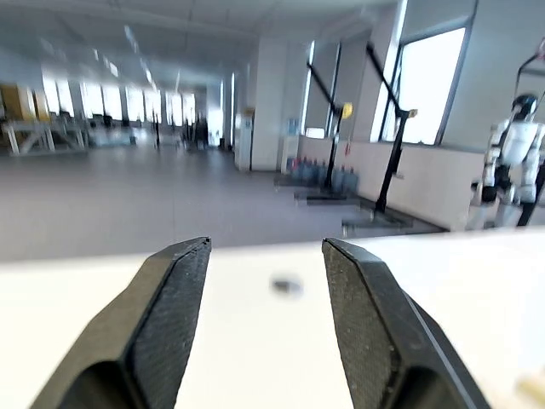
Of the surface at (x=159, y=313) and the surface at (x=195, y=290), the lower depth value goes to the surface at (x=159, y=313).
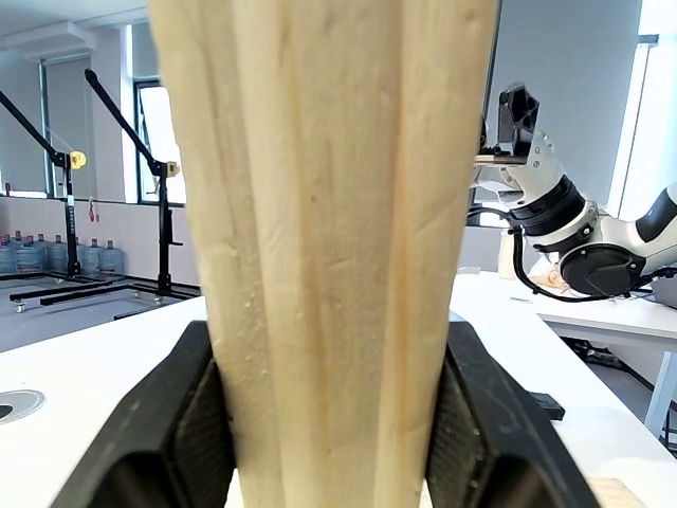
Of the surface at (x=582, y=217) and the surface at (x=494, y=370), the lower depth value goes to the surface at (x=494, y=370).
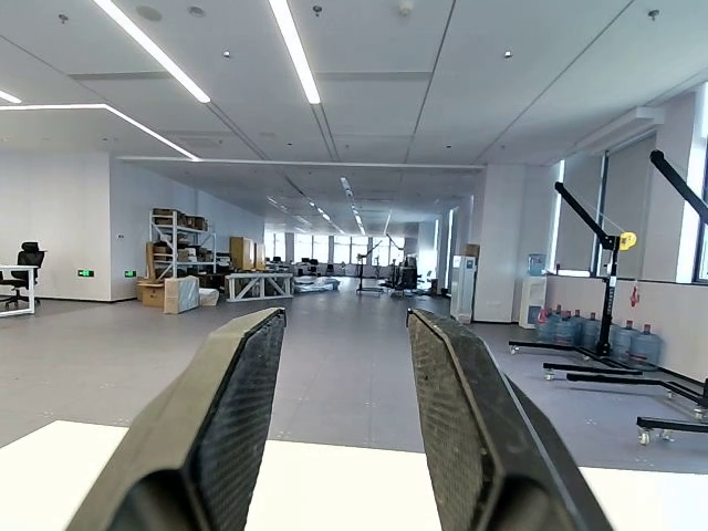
Of the surface at (x=256, y=451) and the surface at (x=60, y=507), the lower depth value goes to the surface at (x=256, y=451).
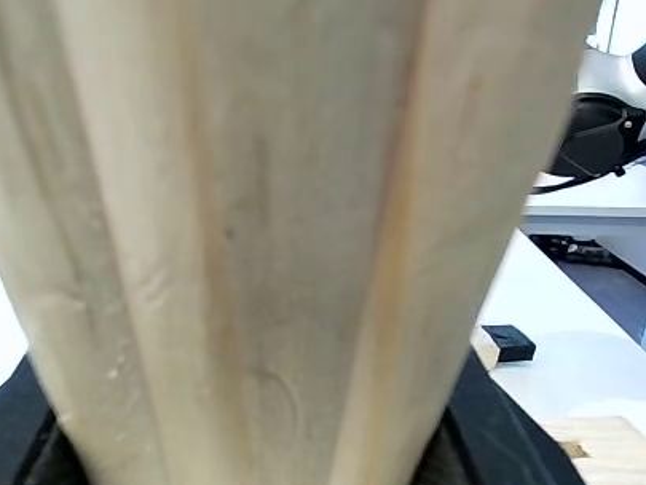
Of the surface at (x=602, y=169) and the surface at (x=397, y=428), the lower depth value goes to the surface at (x=397, y=428).
